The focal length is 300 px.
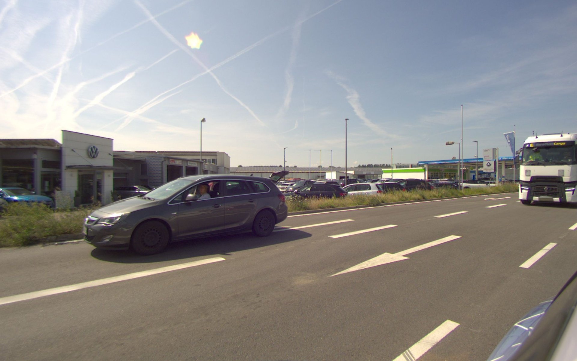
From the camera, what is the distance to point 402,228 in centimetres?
851

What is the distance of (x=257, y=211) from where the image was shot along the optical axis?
7.14 meters

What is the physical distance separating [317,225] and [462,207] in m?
9.49

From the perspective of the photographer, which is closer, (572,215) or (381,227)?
(381,227)

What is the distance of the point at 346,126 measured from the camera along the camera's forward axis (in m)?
32.2

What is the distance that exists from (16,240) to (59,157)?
17479mm

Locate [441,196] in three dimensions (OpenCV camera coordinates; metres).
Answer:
(10.59, 1.27, 20.11)

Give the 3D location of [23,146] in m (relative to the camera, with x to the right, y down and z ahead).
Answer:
(-15.88, -1.82, 18.17)

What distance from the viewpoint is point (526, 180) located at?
16.8 m

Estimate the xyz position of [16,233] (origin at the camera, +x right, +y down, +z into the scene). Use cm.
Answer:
(-594, 121, 662)

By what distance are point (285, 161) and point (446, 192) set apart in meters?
41.2

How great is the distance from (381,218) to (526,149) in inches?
486

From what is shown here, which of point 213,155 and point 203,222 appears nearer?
point 203,222

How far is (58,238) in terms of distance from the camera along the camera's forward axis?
666 centimetres

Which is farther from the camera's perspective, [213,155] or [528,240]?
[213,155]

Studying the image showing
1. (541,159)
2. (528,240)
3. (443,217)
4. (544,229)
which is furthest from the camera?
(541,159)

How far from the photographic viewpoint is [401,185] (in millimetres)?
20858

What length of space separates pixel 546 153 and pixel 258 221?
19.1m

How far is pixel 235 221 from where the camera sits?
22.3ft

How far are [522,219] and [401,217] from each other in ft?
13.8

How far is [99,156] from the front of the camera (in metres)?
22.7

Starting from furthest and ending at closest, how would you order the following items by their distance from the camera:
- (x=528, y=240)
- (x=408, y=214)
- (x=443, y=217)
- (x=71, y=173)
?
1. (x=71, y=173)
2. (x=408, y=214)
3. (x=443, y=217)
4. (x=528, y=240)

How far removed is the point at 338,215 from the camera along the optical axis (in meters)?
11.1
